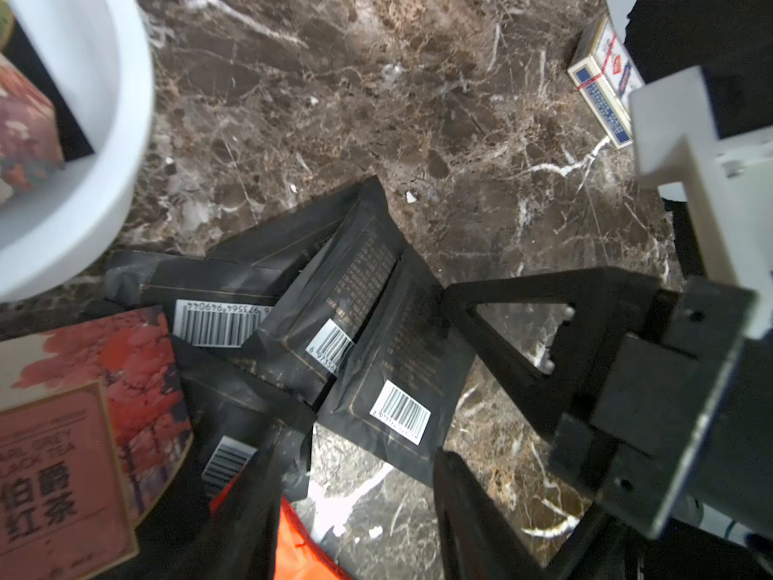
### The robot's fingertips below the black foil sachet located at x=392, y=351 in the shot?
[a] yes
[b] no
[a]

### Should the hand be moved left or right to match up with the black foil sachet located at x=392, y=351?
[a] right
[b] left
[a]

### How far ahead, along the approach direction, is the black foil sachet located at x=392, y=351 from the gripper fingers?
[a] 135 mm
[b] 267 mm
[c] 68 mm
[c]

